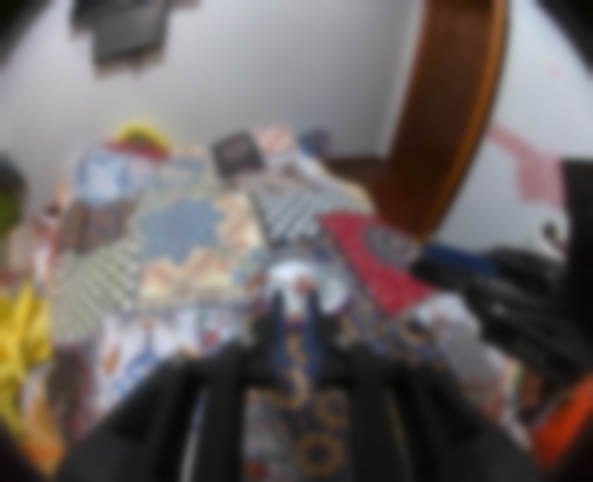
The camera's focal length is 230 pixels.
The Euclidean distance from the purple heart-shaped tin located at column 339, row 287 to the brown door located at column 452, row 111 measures 1814 mm.
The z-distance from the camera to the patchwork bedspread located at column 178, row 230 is 281 mm.
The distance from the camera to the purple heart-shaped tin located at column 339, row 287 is 241 mm.
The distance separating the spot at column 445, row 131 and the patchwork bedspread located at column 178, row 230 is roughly 1884 mm.
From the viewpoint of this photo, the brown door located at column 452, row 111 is 1229 mm away.
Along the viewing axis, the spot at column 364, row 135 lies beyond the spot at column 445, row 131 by 457 mm.
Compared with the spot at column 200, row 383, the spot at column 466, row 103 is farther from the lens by 1032 mm.
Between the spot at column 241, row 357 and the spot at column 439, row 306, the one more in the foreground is the spot at column 241, row 357.
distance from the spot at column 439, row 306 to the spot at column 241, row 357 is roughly 270 mm
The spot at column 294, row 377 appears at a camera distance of 187 mm.
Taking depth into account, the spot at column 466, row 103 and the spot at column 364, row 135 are 964 mm apart.
